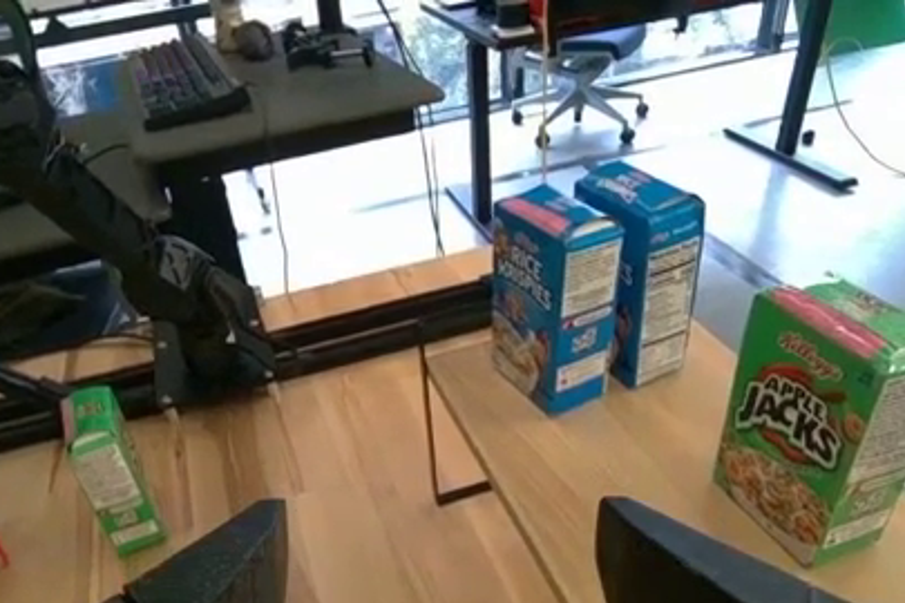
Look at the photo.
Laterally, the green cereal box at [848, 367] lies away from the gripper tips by 18 cm right.
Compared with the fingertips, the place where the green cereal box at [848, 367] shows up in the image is higher.
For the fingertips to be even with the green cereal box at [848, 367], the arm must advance 19 cm.
